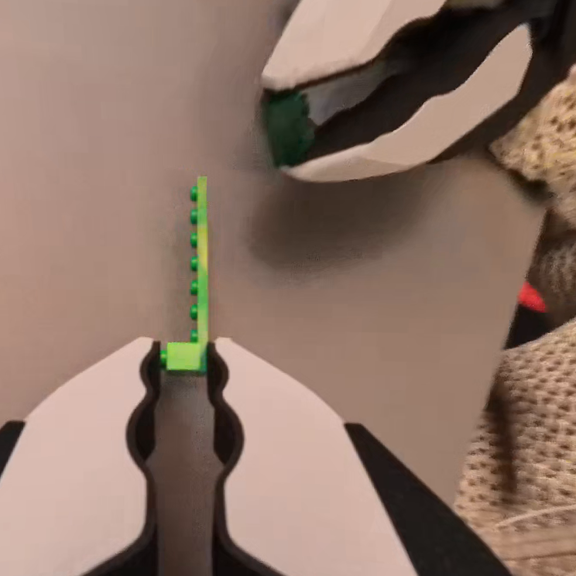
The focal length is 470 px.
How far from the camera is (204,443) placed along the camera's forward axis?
0.514 ft

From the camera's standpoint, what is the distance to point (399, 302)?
254 millimetres

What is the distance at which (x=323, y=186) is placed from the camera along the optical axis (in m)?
0.238

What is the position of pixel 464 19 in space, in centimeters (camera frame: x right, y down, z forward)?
(4.8, -7.6, 17.5)

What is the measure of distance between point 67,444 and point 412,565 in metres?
0.061

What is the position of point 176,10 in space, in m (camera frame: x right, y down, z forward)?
(-0.048, -0.106, 0.206)

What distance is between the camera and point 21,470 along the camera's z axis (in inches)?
2.76

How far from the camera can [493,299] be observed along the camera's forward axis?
12.39 inches

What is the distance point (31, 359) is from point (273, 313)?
0.322 ft

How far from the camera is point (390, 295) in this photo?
0.251 m

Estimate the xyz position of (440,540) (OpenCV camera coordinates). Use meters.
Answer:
(0.023, 0.039, 0.073)

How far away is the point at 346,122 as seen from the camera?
0.497 ft

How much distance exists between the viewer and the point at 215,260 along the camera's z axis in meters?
0.183

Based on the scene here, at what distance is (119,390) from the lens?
0.096 metres
